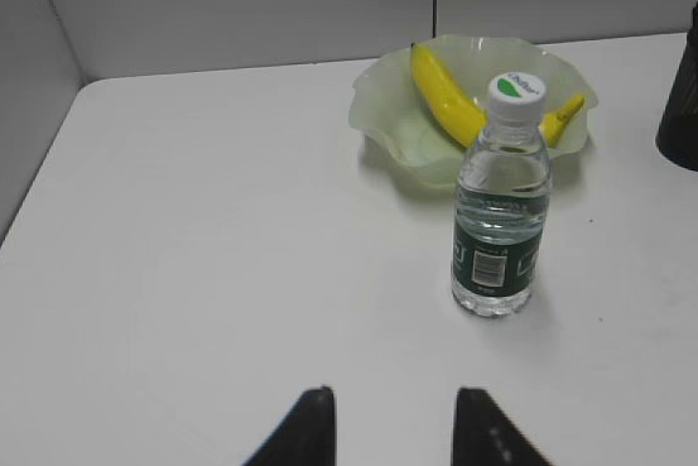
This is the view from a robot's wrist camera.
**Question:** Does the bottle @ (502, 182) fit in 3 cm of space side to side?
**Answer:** no

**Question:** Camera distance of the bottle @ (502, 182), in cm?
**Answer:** about 36.1 cm

